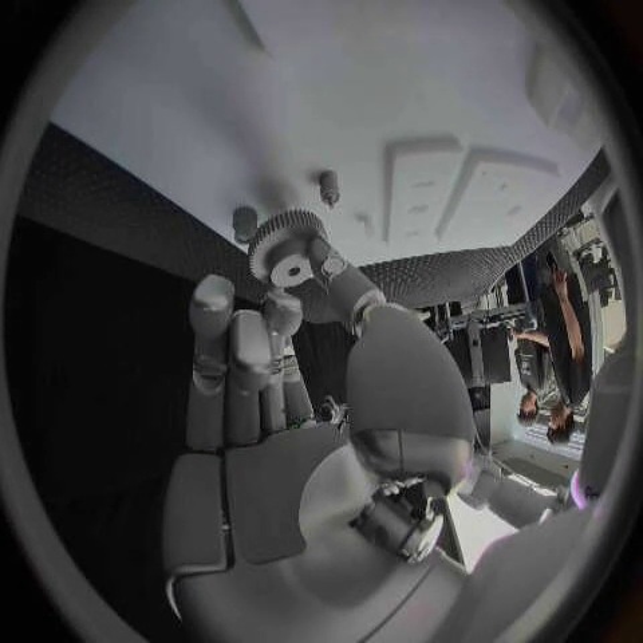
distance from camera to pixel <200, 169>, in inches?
3.4 inches
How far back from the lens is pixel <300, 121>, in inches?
2.9 inches
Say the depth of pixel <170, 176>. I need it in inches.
3.3 inches
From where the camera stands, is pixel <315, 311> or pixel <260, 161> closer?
Pixel <260, 161>
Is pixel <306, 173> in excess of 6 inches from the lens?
No
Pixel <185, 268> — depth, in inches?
8.1 inches
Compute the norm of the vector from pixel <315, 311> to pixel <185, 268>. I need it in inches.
14.0 inches
